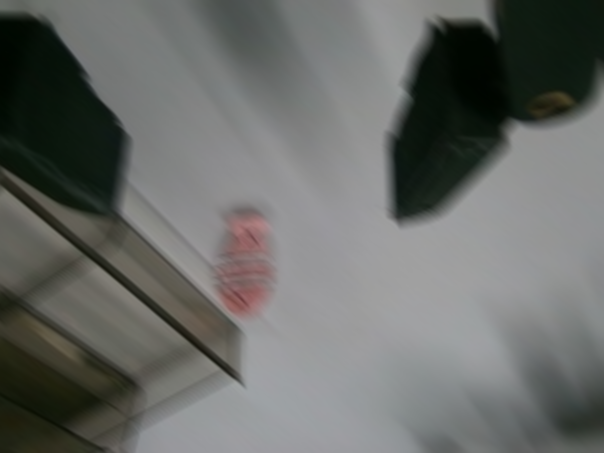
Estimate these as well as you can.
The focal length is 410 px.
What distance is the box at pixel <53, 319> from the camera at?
18.6 cm
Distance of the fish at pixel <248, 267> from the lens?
17.4 cm
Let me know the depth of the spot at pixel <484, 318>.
21.4 cm
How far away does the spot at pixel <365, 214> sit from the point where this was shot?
17.2 cm
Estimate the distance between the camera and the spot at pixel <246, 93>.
14.0 cm
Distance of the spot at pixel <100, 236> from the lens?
14.3 cm
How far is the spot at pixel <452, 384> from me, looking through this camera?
24.4 cm
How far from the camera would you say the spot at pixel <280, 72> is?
13.7 cm
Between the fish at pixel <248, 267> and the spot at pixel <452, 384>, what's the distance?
15.3 cm
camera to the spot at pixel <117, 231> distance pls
15.4 cm
